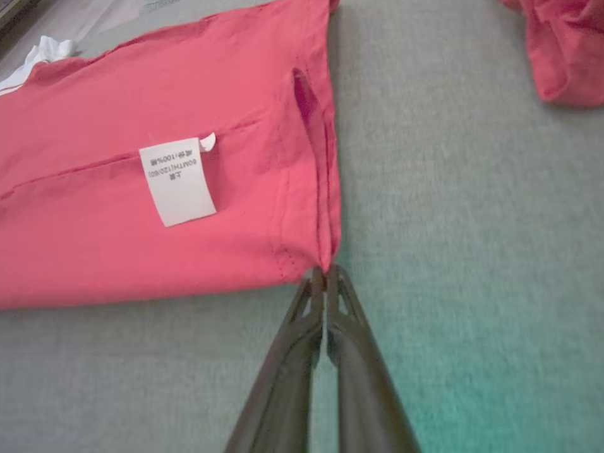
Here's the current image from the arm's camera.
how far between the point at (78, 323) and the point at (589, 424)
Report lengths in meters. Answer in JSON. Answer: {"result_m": 0.208}
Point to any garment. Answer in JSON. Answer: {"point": [107, 206]}
